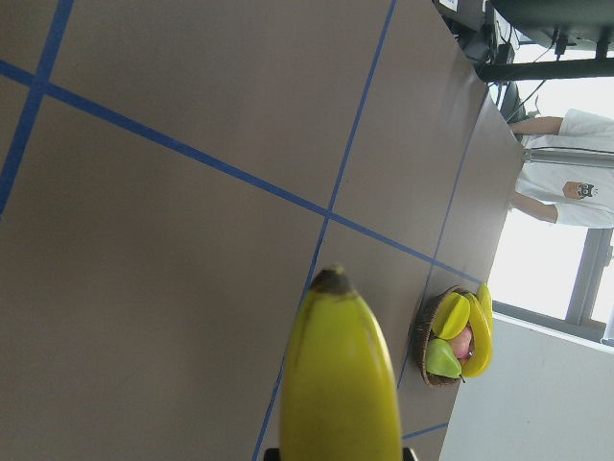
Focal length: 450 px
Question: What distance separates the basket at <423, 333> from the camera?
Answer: 36.7 inches

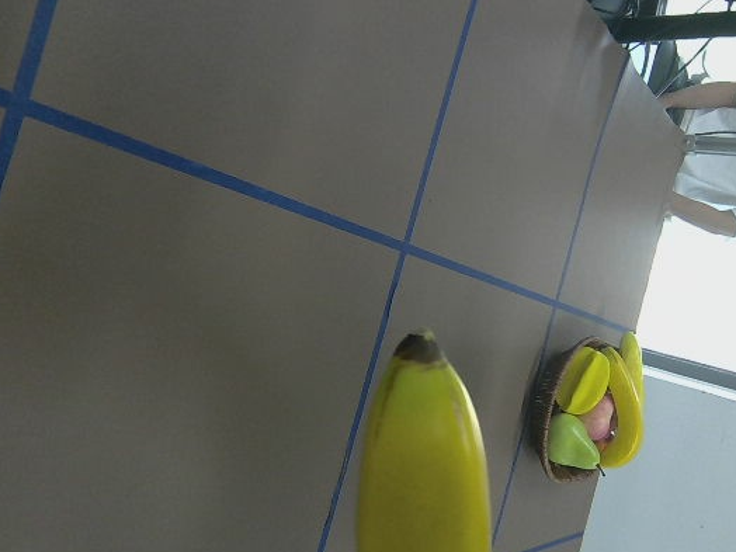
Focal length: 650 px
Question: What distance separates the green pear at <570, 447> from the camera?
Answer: 38.6 inches

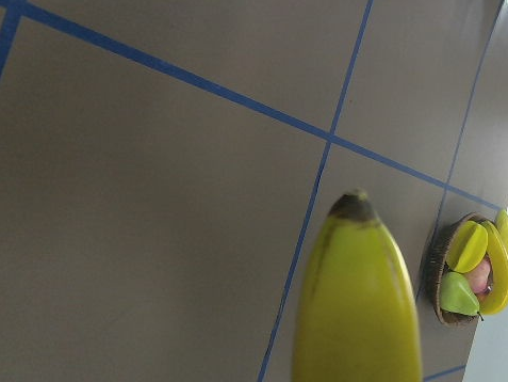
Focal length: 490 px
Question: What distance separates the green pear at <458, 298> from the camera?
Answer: 37.7 inches

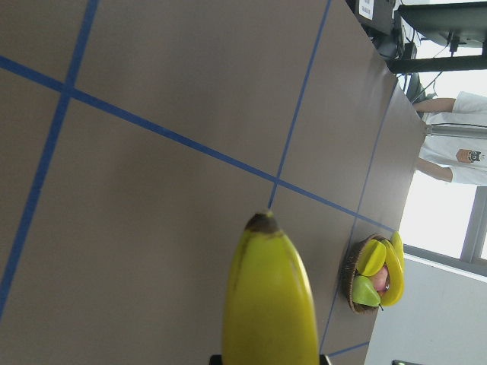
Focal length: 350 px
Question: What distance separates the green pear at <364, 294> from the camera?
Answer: 38.0 inches

